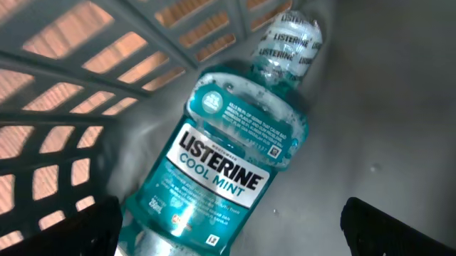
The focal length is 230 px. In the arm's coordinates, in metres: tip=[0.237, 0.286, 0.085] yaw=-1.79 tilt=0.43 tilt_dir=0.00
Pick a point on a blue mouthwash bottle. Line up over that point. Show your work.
Blue mouthwash bottle: at (239, 134)
Where the gripper would land: (233, 186)
Error right in the picture ≈ 0.003 m
Error up in the picture ≈ 0.029 m
Picture right, in the arm's axes = (cos(yaw), sin(yaw)) = (cos(-1.79), sin(-1.79)) = (-0.217, -0.976)
Picture up, in the arm's axes = (-sin(yaw), cos(yaw)) = (0.976, -0.217)
Move = error right * picture right + error up * picture up = 0.003 * (-0.217, -0.976) + 0.029 * (0.976, -0.217) = (0.028, -0.009) m
New position = tip + move = (0.237, 0.286) + (0.028, -0.009) = (0.265, 0.277) m
Distance to move = sqrt(0.028^2 + (-0.009)^2) = 0.029 m
Already lined up (within 0.02 m)? 0.029 >= 0.02, so no
